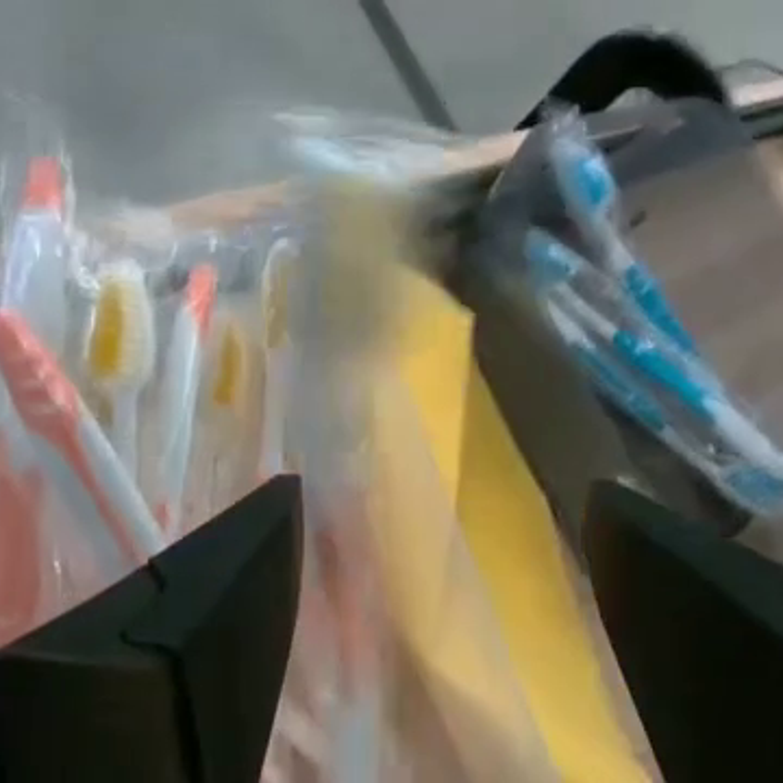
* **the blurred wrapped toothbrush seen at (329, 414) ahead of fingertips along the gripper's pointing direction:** 0.085 m.
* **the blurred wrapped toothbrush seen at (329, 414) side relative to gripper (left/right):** Left.
